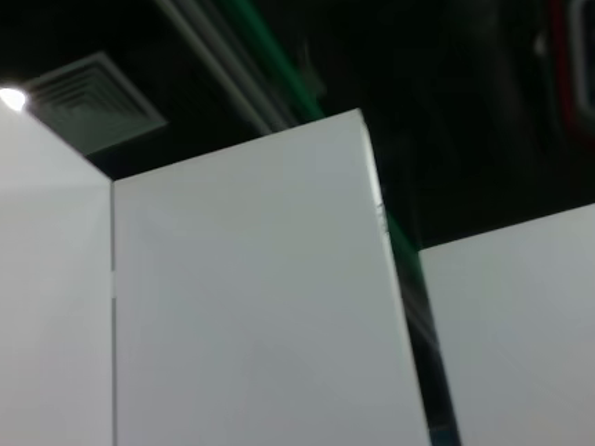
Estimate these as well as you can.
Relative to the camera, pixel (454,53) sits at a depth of 415 cm.
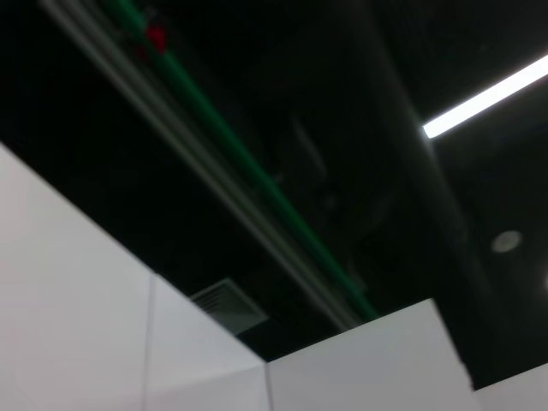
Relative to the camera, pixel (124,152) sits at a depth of 249 cm.
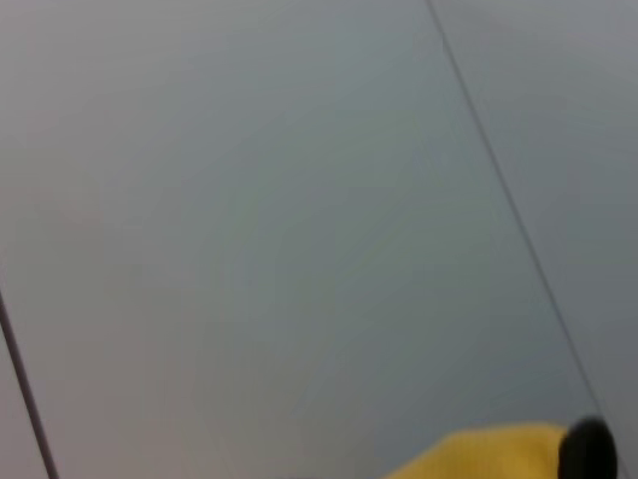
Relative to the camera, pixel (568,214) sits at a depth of 64 cm.
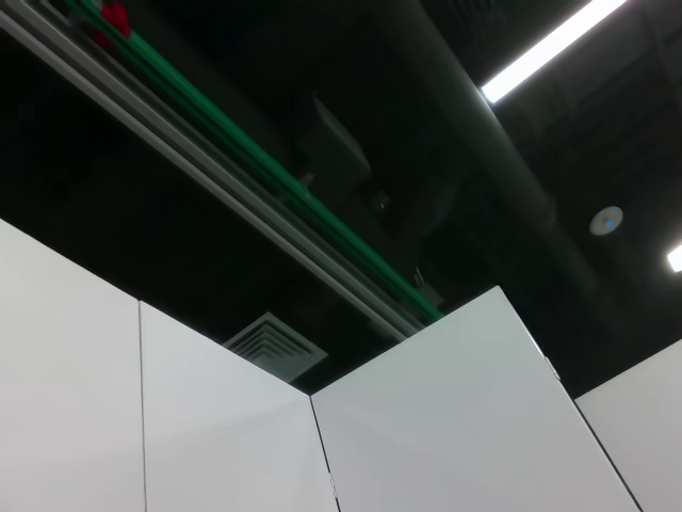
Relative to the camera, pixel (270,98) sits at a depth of 257 cm.
